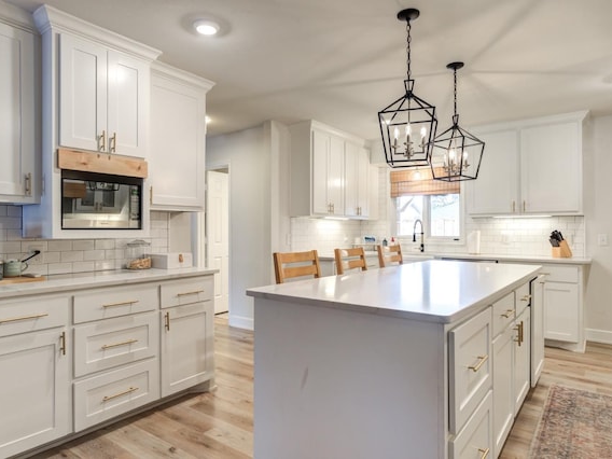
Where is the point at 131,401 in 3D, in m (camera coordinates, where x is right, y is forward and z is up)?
(-1.09, 2.54, -1.08)

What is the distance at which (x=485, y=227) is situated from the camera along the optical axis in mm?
5158

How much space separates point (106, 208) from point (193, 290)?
81cm

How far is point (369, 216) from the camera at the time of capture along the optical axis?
5816mm

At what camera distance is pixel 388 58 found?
300 centimetres

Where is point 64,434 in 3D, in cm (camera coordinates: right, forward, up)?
(-132, 221, -112)

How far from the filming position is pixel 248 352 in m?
4.00

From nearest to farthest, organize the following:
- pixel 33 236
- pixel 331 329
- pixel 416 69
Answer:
1. pixel 331 329
2. pixel 33 236
3. pixel 416 69

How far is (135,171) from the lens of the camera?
273cm

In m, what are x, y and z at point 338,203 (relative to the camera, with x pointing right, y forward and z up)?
(0.41, 5.14, 0.33)

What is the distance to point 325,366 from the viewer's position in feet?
5.24

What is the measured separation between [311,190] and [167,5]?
2.65m

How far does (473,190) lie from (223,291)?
12.1ft

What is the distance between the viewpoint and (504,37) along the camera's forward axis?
2.67m

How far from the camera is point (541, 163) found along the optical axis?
4.52 metres

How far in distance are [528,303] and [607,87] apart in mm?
2275

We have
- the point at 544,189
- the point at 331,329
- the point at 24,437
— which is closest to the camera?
the point at 331,329

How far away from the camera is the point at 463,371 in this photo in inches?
57.1

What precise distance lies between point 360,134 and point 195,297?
133 inches

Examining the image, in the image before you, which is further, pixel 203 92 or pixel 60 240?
pixel 203 92

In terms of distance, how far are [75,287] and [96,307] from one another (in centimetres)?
18

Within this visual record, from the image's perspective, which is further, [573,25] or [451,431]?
[573,25]

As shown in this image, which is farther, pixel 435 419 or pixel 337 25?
pixel 337 25
